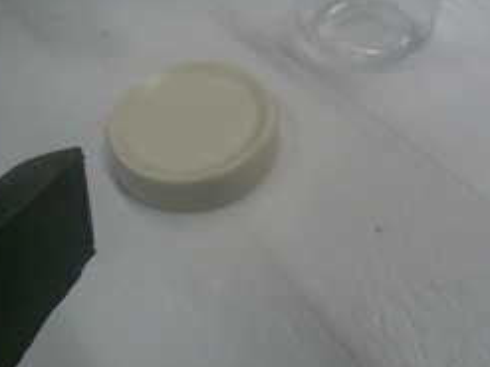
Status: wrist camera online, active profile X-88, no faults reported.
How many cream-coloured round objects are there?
There is one cream-coloured round object.

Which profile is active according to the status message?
X-88

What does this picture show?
A cream-coloured round lid lies on a white surface with a faint crease, with part of a clear container behind it and a dark gripper finger at the left edge.

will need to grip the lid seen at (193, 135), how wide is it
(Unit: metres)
0.080m

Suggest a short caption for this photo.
Round lid on a white surface

